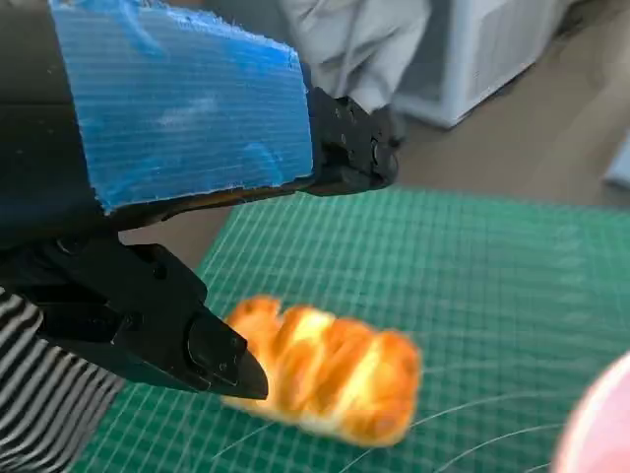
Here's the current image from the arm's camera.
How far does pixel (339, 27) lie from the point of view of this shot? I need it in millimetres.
1067 millimetres.

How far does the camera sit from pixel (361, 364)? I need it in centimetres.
18 centimetres.

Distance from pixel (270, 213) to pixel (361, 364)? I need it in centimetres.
18 centimetres.

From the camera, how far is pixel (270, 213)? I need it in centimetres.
33 centimetres.

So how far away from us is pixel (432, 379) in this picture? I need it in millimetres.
223 millimetres.

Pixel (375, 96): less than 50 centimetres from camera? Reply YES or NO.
NO.

